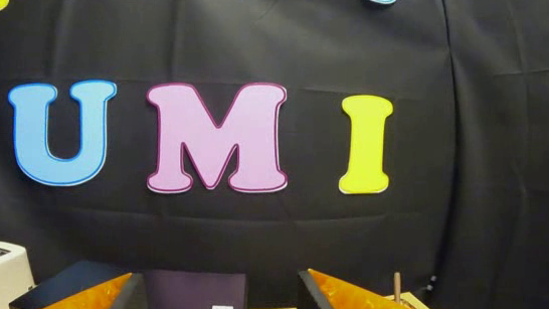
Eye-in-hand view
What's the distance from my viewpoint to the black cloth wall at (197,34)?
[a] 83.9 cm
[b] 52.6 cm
[a]
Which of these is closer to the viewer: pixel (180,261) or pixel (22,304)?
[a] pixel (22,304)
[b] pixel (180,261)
[a]
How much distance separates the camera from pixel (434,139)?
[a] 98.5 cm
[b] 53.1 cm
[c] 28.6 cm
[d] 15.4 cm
[a]
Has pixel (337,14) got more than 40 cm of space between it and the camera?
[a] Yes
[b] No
[a]
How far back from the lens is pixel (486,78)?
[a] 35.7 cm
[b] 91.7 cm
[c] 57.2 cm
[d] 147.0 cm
[b]
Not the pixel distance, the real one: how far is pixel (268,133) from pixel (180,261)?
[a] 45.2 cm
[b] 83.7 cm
[a]
